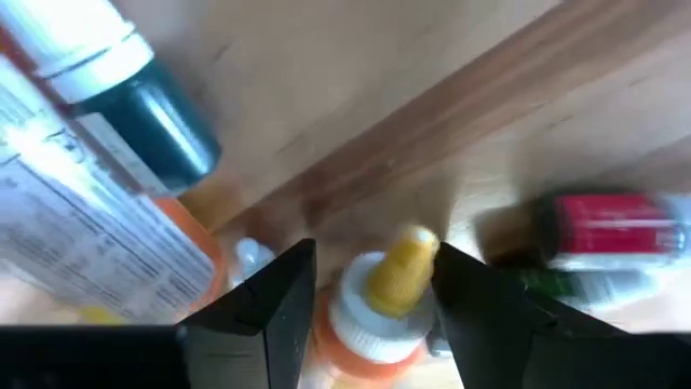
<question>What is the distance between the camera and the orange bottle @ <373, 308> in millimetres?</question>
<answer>About 96 millimeters.</answer>
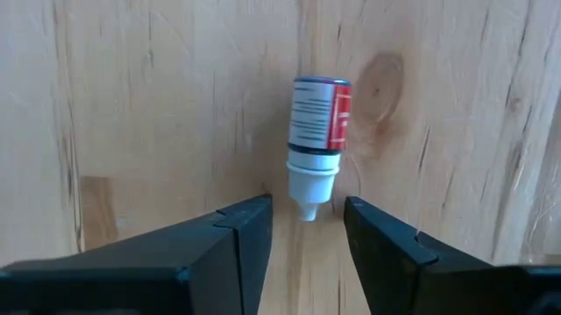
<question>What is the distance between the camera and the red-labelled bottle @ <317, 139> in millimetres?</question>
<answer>About 83 millimeters.</answer>
